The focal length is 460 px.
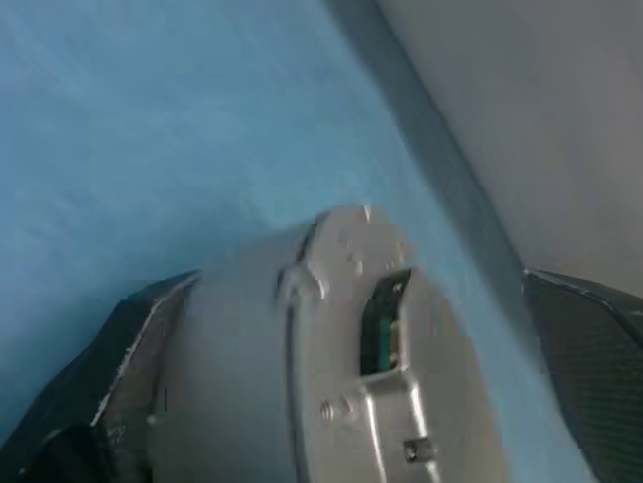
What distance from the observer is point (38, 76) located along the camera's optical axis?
0.390ft

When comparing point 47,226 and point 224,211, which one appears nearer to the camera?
point 47,226

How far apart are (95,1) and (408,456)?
16.4cm

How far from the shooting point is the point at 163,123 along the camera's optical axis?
153 mm

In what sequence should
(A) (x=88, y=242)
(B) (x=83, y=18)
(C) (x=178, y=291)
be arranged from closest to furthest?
(C) (x=178, y=291) → (A) (x=88, y=242) → (B) (x=83, y=18)

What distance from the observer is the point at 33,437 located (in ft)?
0.190

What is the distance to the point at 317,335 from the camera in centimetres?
6.8

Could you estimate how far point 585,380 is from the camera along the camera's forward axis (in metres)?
0.080

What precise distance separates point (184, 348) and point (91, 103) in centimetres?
9.1

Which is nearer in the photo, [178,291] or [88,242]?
[178,291]

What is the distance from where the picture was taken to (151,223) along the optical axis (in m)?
0.129

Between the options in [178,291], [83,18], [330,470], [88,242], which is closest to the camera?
[330,470]

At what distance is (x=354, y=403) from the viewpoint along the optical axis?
67 mm

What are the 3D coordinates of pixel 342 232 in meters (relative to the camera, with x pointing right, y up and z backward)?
(0.004, 0.002, -0.087)

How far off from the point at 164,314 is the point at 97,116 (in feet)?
0.262

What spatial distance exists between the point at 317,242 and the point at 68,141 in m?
0.080

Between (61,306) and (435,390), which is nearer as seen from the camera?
(435,390)

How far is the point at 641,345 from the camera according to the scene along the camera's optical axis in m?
0.067

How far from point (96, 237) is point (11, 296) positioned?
26 mm

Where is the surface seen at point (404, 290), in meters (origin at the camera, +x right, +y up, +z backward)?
(0.015, -0.009, -0.082)

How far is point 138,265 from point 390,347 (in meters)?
0.074

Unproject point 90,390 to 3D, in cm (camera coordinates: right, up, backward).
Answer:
(-3.1, -2.0, -6.2)

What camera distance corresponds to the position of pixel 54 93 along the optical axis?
0.121m
